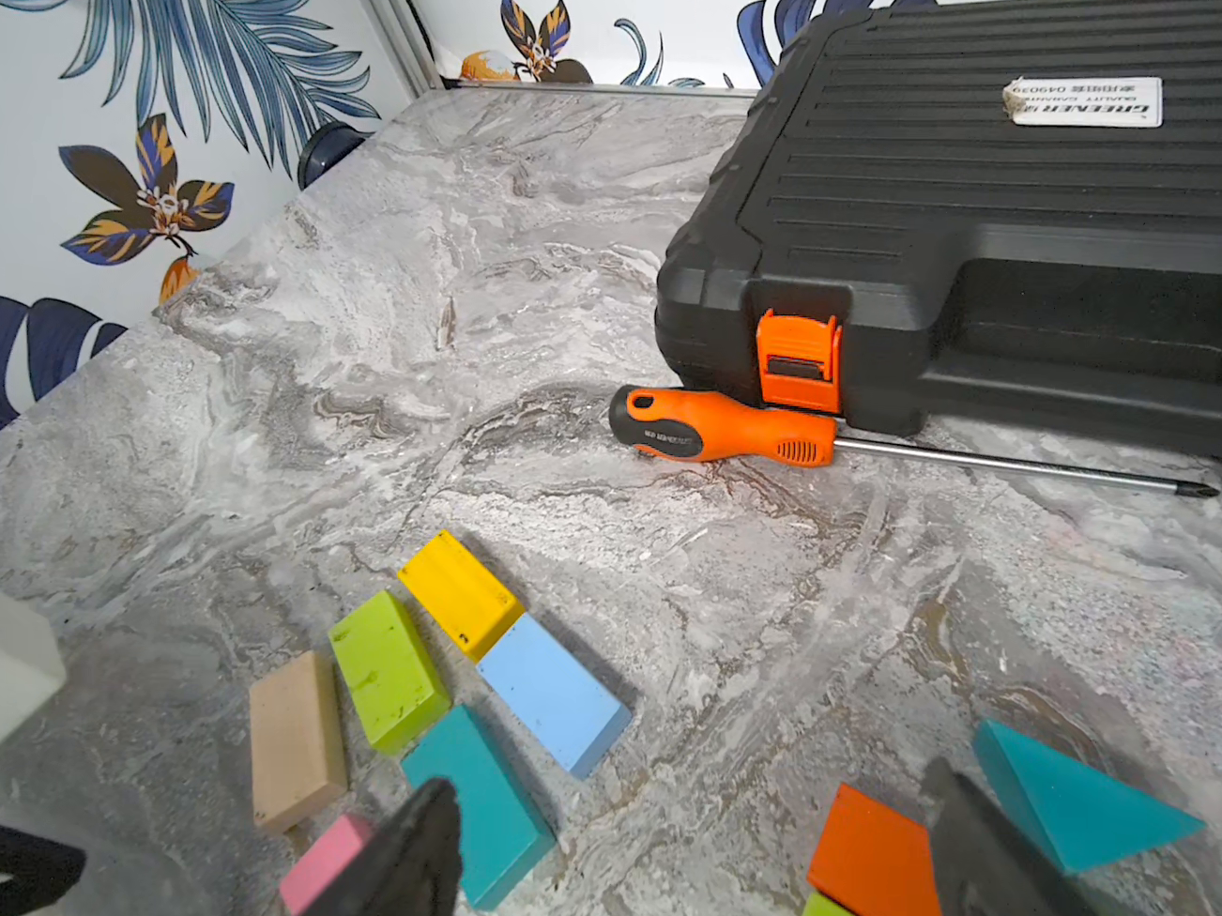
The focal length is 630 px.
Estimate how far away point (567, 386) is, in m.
0.364
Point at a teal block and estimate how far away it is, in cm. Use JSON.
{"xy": [504, 844], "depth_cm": 21.5}
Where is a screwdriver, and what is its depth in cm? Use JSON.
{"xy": [685, 425], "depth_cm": 29.2}
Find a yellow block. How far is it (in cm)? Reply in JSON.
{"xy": [460, 593], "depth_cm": 28.0}
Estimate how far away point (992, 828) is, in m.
0.087
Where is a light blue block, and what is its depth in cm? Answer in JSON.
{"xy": [554, 694], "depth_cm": 24.3}
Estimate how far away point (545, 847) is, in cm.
22.1
